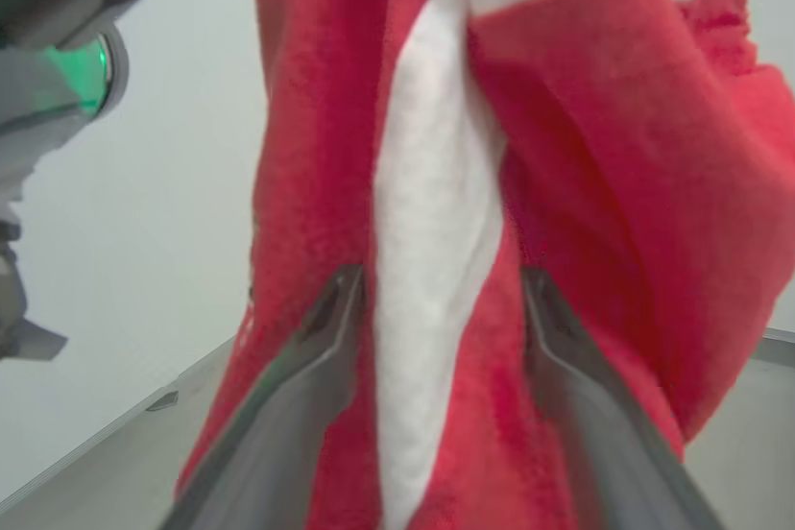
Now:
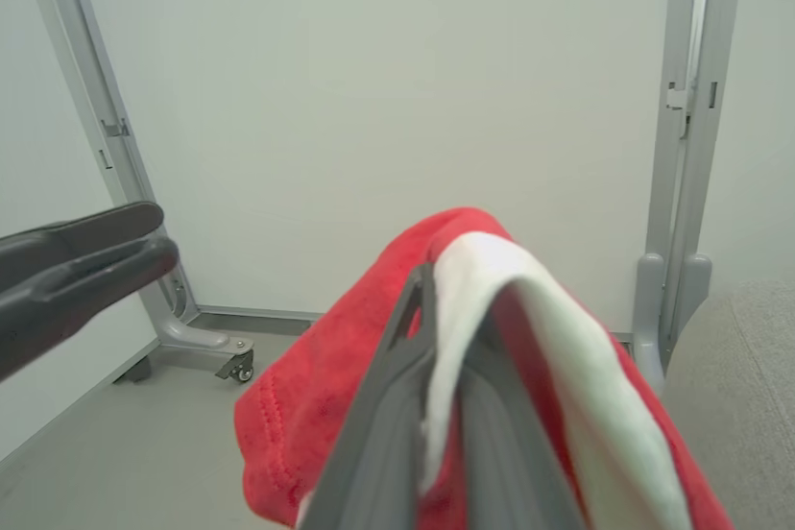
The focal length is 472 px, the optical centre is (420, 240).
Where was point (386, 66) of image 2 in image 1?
hidden
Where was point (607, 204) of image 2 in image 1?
out of view
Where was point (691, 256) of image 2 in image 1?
out of view
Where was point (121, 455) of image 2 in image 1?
hidden
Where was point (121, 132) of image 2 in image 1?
hidden
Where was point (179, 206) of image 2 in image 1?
hidden
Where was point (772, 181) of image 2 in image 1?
out of view
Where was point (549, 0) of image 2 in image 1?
out of view
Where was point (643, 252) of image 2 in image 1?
out of view
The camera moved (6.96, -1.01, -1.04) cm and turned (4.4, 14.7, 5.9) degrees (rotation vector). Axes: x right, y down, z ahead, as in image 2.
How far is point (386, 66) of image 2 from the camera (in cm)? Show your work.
In image 1: hidden, so can't triangulate
Estimated depth ≈ 74.4 cm
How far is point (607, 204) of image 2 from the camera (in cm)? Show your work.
In image 1: out of view, so can't triangulate
Estimated depth ≈ 74.0 cm
